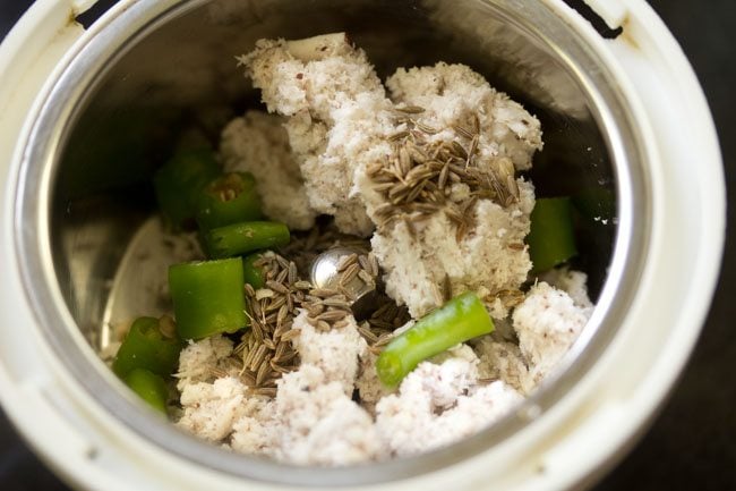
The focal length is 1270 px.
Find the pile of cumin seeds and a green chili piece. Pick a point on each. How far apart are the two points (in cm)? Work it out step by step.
Pile of cumin seeds: pixel (438, 172), depth: about 19.3 cm
Green chili piece: pixel (434, 336), depth: about 18.9 cm
Gap in the image plane: about 2.4 cm
Depth gap = 19.3 - 18.9 = 0.4 cm
Straight-line distance = sqrt(gap in the image plane^2 + depth gap^2) = sqrt(2.4^2 + 0.4^2) = 2.4 cm
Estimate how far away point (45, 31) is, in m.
0.192
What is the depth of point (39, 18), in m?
0.191
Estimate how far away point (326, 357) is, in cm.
19.0
